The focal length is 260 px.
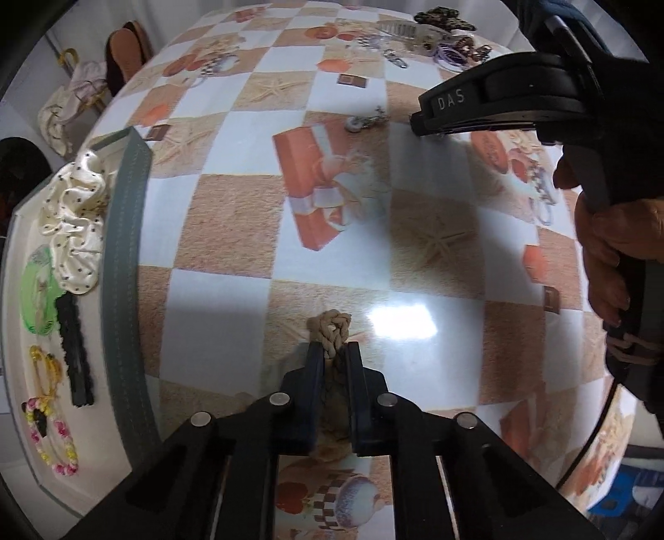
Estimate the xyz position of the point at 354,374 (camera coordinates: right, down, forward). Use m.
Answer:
(0.008, 0.035, 0.096)

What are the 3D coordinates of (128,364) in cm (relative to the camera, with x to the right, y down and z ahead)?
(-11.5, 4.5, 10.3)

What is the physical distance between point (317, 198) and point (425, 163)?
0.084 metres

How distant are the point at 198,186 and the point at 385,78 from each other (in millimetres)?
192

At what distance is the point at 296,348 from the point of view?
0.129 m

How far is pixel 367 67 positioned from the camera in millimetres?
184

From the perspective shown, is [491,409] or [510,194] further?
[510,194]

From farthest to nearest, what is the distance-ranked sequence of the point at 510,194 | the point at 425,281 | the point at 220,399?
the point at 510,194
the point at 425,281
the point at 220,399

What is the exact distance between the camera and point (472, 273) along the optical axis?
0.473 feet

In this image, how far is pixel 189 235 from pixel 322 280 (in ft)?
0.287

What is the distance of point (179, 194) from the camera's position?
142 millimetres

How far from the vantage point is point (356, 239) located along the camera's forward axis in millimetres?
143

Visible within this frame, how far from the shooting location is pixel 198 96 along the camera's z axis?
0.537 feet

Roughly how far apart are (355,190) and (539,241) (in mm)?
153

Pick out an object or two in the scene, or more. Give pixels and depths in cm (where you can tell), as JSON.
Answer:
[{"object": "dotted scrunchie", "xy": [76, 216]}, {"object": "checkered tablecloth", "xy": [233, 216], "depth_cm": 14.2}, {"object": "grey tray", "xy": [124, 258], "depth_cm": 11.4}, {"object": "braided beige hair tie", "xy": [330, 329]}, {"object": "green clip", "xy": [37, 295]}]

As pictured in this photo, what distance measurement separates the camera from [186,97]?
16.3cm

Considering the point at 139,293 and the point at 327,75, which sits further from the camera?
the point at 327,75

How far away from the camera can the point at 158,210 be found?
0.139m
